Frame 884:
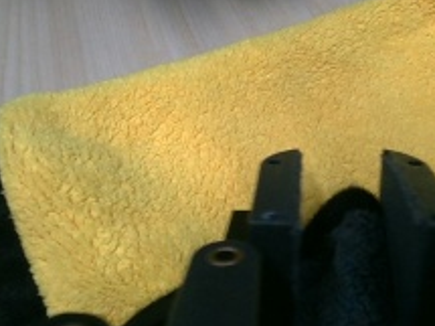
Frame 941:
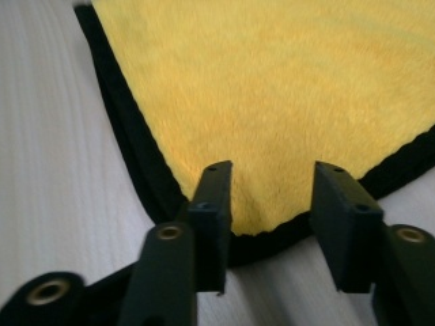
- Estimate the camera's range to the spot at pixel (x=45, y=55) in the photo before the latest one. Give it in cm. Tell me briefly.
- I'd estimate 16.7 centimetres.
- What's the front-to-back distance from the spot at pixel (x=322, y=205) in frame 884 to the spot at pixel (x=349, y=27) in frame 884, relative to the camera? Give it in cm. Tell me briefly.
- Just about 3.5 centimetres.
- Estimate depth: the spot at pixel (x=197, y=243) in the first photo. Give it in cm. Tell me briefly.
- 9.7 centimetres or so.
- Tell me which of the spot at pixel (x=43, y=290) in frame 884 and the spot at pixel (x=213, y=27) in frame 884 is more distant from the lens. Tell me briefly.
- The spot at pixel (x=213, y=27) in frame 884 is the farther one.
